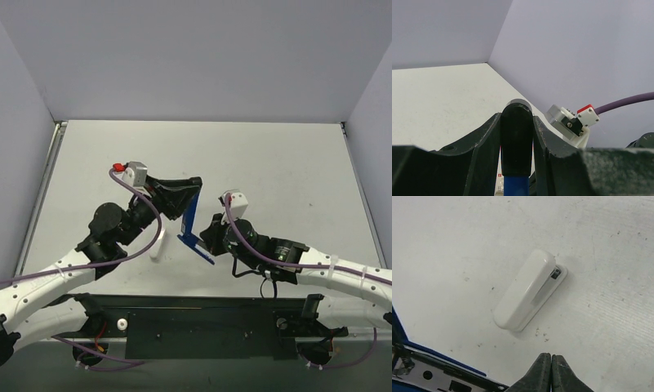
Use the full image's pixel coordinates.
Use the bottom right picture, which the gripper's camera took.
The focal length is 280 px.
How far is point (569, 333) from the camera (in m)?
0.330
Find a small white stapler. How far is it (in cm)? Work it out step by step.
Pixel: (528, 291)
Opposite edges: (501, 328), (554, 257)
Apparent size = sqrt((554 - 501)^2 + (328 - 257)^2) = 89 px
Physical size ≈ 10.2 cm
Depth = focal length * physical size / apparent size = 280 * 10.2 / 89 = 32.1 cm
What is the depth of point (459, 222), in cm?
44.2
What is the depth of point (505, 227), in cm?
40.1
